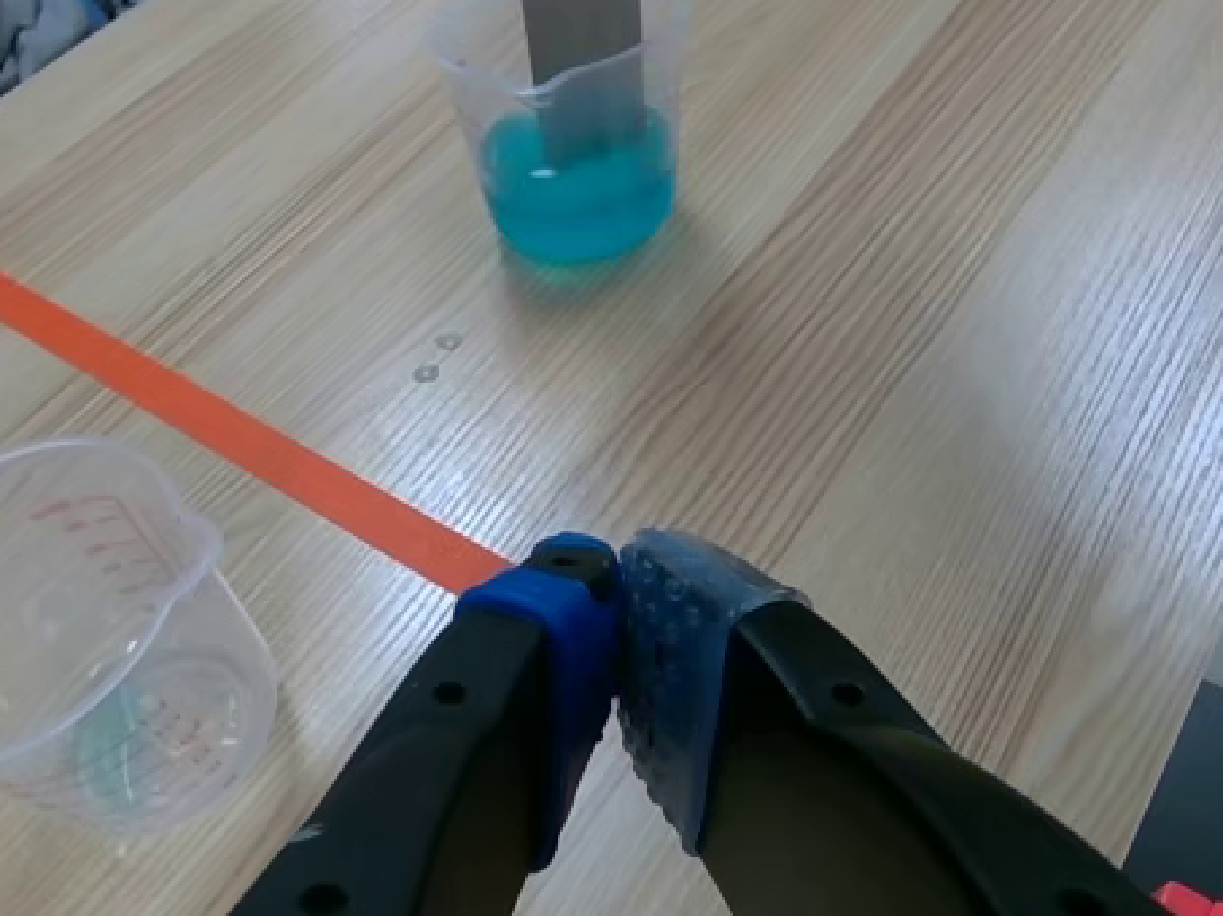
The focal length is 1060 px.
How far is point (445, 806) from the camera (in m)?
0.066
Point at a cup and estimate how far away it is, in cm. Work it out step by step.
Position in the image: (569, 149)
Endpoints: (458, 121), (676, 107)
Span in the image = sqrt((676 - 458)^2 + (121 - 107)^2) = 218 px
True span ≈ 7.9 cm
Depth = focal length * true span / span in the image = 1060 * 7.9 / 218 = 38.4 cm
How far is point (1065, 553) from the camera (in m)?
0.330
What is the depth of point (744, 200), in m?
0.438
